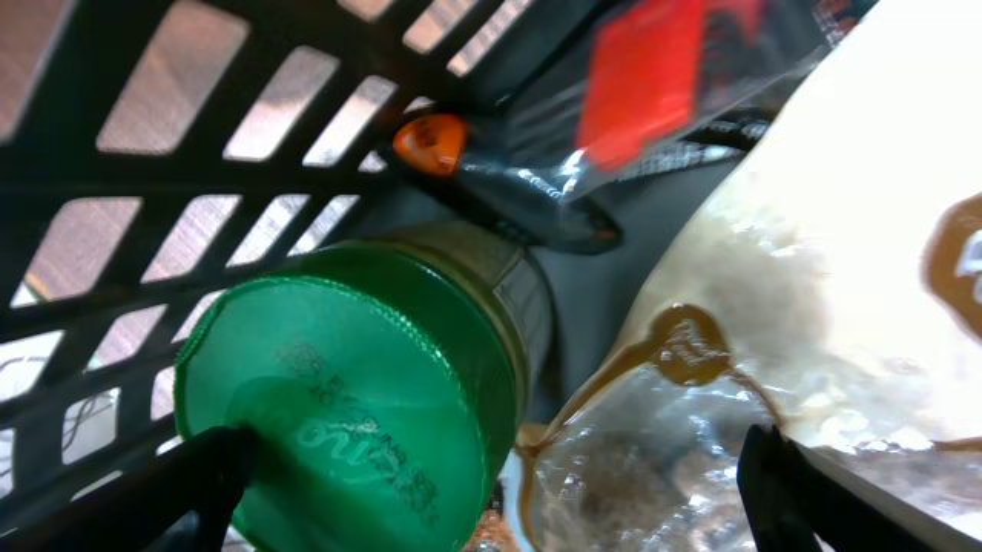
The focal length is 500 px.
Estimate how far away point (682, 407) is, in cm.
14.0
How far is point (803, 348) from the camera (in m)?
0.125
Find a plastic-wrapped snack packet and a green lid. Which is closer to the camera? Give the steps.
Plastic-wrapped snack packet: at (803, 327), depth ≈ 12.4 cm
Green lid: at (342, 354), depth ≈ 8.5 cm
Compare the depths: 8.5 < 12.4
Answer: green lid
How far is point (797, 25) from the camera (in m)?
0.117
